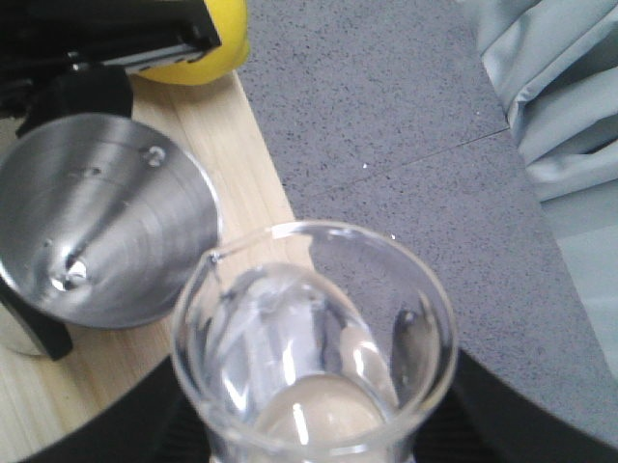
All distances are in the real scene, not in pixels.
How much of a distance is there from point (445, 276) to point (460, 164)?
0.11 meters

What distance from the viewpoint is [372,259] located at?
0.11m

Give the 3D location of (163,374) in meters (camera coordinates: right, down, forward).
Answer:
(-0.027, 0.028, 0.086)

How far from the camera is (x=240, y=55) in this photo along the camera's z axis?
242 mm

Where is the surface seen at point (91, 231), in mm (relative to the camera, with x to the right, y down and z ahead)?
(-58, 3, 125)

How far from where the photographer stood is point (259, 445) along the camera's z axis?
7.0cm

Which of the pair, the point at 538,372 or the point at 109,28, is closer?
the point at 109,28

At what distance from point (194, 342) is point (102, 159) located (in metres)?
0.05

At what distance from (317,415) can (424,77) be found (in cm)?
38.3

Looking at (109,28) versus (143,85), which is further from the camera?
(143,85)

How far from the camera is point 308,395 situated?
10.8 centimetres

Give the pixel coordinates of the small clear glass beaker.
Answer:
[314, 338]

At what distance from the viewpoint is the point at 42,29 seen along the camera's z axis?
0.13m

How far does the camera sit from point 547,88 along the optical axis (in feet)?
1.52

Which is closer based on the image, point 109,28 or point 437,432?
point 437,432

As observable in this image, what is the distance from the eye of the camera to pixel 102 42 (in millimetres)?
149

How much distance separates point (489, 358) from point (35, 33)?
37.4 cm

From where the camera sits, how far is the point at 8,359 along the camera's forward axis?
18.4 centimetres
